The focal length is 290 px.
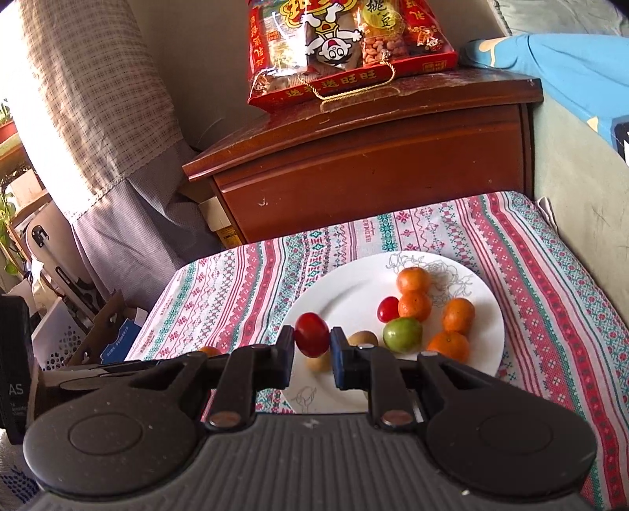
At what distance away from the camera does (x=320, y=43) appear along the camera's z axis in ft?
1.324

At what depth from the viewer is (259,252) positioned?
42.2cm

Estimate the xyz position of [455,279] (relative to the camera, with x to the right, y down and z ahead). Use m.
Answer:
(0.140, 0.015, 0.259)

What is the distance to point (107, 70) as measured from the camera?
413mm

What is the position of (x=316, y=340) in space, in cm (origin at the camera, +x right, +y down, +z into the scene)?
(0.3, 3.8, 14.2)

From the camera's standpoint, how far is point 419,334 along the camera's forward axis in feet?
0.707

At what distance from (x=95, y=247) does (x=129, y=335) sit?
0.744 feet

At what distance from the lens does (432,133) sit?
304 mm

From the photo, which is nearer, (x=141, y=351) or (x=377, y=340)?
(x=377, y=340)

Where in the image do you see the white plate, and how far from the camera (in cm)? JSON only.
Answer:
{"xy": [346, 295], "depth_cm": 30.5}

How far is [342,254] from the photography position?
1.199 feet

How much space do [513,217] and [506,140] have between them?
3.93 inches

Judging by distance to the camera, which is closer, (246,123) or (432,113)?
(432,113)

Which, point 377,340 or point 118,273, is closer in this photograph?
point 377,340

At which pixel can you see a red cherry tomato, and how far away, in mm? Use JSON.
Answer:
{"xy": [311, 334], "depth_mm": 142}

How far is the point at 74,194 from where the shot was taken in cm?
48.0

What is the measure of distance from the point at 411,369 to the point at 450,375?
0.013m

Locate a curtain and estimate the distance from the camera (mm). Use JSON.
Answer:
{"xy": [98, 118], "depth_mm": 424}

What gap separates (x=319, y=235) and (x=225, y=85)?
1.942 ft

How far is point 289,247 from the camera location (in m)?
0.408
